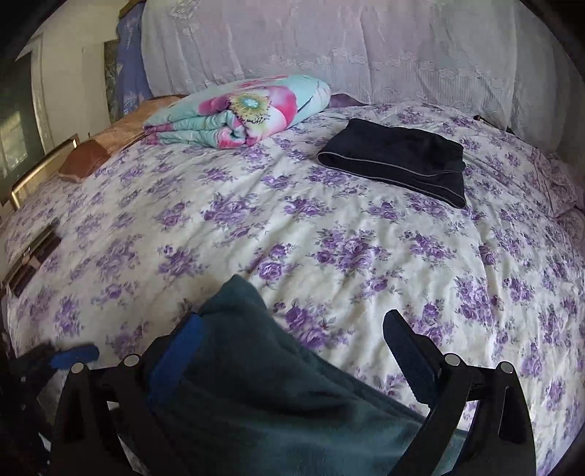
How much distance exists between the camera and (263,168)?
1.160 ft

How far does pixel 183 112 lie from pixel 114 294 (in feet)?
1.493

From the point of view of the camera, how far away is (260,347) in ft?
0.409

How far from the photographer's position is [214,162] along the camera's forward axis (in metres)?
0.355

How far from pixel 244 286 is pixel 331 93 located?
71.2 centimetres

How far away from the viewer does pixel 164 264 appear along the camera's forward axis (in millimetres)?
221

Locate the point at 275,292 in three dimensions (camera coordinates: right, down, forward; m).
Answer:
(-0.016, 0.037, 0.197)

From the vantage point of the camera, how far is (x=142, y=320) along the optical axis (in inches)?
6.75

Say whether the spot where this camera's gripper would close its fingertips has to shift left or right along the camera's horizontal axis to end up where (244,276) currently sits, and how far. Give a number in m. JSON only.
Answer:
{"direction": "left", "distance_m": 0.048}

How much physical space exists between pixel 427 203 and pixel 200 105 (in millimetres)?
492

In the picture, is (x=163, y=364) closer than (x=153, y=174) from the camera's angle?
Yes

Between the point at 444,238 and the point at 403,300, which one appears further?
the point at 444,238

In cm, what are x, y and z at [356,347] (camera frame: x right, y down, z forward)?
(4.8, 7.4, 15.6)

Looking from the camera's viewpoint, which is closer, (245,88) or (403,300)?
(403,300)

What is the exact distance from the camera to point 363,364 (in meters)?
0.145

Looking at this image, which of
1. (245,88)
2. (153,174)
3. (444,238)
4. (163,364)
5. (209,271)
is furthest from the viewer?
(245,88)

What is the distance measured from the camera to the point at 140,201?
298 mm

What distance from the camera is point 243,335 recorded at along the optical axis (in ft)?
0.426

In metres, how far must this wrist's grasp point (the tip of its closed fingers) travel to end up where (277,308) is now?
0.060

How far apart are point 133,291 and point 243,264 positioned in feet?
0.406

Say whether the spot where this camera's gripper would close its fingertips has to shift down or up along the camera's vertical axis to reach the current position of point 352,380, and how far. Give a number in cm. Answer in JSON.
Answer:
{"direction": "down", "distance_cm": 5.4}

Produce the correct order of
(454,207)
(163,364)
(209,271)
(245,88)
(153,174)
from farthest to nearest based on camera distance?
1. (245,88)
2. (153,174)
3. (454,207)
4. (209,271)
5. (163,364)

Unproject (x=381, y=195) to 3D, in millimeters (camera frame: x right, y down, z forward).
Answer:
(126, -79, 302)

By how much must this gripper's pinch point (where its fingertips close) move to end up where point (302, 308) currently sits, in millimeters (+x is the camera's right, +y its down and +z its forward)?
(6, 13, 56)

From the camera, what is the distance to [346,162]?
0.347m

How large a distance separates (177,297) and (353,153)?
0.337 meters
